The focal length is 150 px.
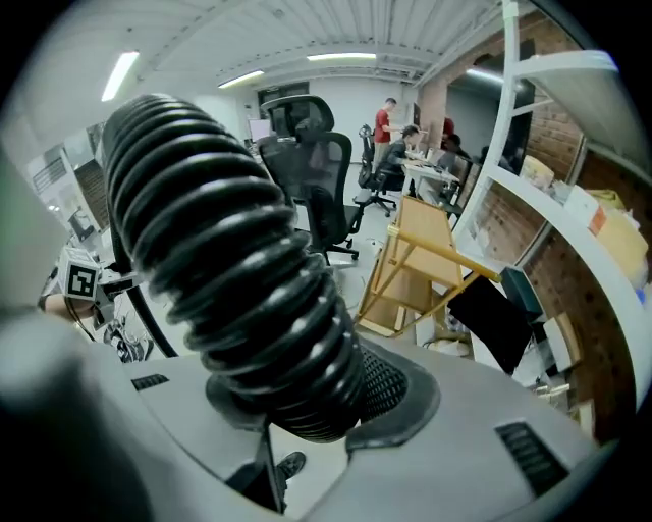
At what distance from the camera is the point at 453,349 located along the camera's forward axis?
596mm

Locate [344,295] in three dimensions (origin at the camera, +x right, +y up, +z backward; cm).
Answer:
(16.6, -28.1, -117.5)

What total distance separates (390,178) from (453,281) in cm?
170.5

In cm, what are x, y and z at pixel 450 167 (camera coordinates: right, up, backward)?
(150.2, 107.8, -135.4)

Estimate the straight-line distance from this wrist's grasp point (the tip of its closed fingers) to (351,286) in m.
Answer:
1.158

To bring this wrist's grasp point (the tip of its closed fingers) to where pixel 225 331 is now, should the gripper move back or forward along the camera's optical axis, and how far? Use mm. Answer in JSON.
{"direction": "back", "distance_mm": 50}

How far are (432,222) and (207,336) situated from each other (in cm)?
91.2

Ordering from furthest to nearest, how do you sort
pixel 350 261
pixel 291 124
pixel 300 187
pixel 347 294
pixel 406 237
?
pixel 350 261, pixel 347 294, pixel 300 187, pixel 291 124, pixel 406 237

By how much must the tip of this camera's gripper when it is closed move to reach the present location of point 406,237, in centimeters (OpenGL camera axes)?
(23.3, 11.3, -28.0)

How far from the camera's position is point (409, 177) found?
4.718 ft

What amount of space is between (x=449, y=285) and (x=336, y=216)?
65.7cm

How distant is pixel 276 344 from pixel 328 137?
0.695 metres

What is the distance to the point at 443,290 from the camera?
759mm

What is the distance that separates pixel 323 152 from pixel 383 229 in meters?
1.412

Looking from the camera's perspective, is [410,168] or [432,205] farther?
[410,168]

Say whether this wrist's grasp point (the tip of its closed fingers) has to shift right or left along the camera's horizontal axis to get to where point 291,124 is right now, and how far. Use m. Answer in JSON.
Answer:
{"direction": "left", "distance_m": 0.122}

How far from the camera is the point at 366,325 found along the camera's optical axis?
91.8 cm

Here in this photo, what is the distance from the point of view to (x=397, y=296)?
0.650 metres

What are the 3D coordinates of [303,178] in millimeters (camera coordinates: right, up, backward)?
(-107, 424, -759)

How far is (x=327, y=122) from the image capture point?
1.630 ft

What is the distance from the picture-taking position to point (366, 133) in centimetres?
154.2

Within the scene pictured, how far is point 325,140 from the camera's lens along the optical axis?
53.4 centimetres

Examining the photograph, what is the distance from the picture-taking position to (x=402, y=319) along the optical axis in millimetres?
858

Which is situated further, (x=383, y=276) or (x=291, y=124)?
(x=383, y=276)

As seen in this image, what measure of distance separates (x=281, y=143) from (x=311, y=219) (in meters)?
0.426

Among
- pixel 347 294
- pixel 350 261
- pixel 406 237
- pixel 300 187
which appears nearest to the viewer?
pixel 406 237

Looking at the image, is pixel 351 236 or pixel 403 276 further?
pixel 351 236
